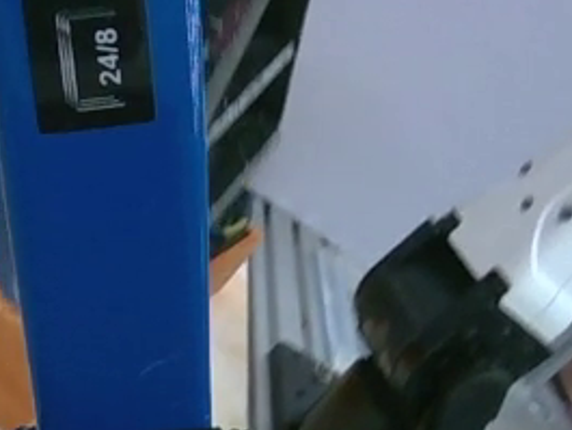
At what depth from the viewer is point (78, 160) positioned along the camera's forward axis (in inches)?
4.51

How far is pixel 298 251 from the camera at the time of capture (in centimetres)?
77.0

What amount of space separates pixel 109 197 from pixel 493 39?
676 mm

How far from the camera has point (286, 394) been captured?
21.91 inches

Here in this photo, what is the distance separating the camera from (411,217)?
0.819m

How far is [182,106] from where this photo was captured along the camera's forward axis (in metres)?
0.116

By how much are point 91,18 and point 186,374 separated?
0.152ft

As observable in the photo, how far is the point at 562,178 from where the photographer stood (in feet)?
1.481

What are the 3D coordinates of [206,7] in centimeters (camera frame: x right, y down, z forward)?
(-1.6, -3.8, 18.1)

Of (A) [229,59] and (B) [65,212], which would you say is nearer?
(B) [65,212]

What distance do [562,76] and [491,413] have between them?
38.0 centimetres

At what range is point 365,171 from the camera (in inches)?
31.44

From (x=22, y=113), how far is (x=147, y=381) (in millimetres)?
38

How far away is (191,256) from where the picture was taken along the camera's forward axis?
11.9 cm

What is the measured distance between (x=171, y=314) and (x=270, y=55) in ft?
0.347

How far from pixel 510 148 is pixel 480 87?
5.8 centimetres

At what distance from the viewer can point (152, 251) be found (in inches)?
4.64

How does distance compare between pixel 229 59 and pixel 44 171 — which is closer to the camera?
pixel 44 171

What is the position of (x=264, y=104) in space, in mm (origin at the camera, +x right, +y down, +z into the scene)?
(-6, -25, 227)

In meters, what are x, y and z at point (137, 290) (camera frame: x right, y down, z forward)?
(-0.019, 0.010, 0.118)
